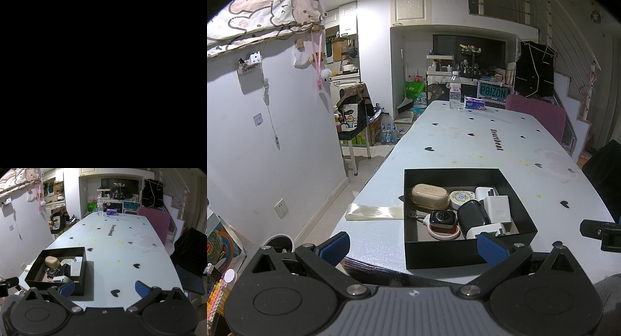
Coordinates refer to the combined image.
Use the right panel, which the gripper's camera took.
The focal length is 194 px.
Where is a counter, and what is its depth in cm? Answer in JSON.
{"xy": [466, 144], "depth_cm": 62.1}
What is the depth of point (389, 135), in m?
2.369
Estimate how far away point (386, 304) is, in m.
0.053
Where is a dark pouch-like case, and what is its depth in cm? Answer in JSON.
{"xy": [472, 215], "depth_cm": 31.3}
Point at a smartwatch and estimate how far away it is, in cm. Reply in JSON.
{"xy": [443, 218], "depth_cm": 32.5}
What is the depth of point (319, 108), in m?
1.125
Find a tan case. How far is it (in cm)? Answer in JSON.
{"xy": [430, 197], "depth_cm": 34.8}
